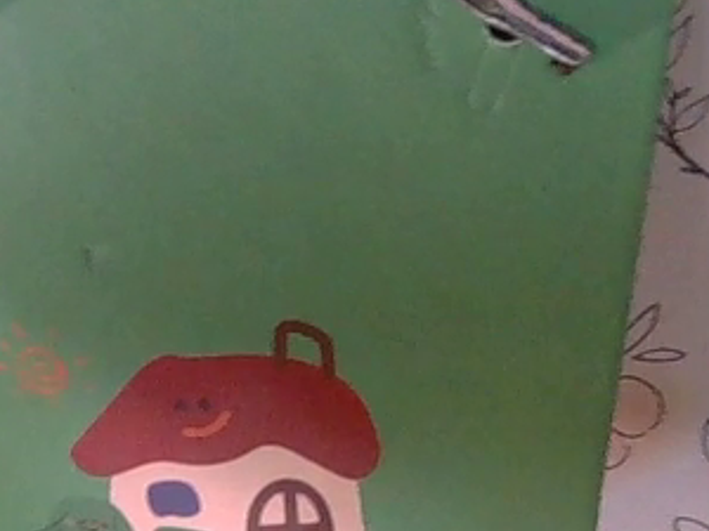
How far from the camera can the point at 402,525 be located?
0.108 m

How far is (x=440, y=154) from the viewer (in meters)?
0.095

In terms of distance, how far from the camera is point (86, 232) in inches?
3.73

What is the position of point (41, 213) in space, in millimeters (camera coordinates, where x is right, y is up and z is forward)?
(-33, 6, 94)

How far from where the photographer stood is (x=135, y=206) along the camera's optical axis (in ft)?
0.309

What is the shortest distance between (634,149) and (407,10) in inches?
1.04

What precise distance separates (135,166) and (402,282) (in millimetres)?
30

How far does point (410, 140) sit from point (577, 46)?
0.018 meters

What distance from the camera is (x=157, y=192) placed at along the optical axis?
0.094 metres

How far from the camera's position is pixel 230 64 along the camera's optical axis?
0.090 meters

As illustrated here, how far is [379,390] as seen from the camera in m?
0.102

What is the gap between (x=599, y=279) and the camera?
0.329ft

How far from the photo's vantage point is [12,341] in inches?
3.86

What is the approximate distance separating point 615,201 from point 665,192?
0.019m

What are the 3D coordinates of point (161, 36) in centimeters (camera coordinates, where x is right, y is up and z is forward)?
(-1.9, 2.2, 8.9)

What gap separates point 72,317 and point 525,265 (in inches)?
1.91

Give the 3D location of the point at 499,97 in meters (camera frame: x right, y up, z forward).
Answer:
(0.014, 0.016, 0.093)

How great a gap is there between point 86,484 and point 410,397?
0.039 meters
